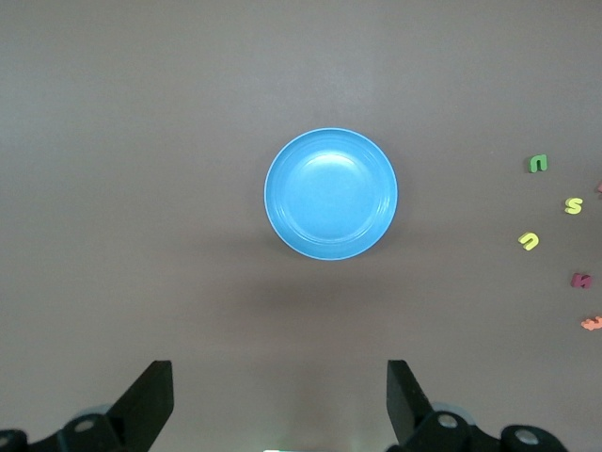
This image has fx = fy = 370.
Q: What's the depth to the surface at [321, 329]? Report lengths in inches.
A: 24.1 inches
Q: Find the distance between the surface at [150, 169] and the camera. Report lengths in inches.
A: 22.4 inches
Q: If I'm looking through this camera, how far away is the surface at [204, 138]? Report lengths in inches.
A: 21.8 inches
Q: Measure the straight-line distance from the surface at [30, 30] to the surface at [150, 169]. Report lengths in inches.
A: 10.2 inches
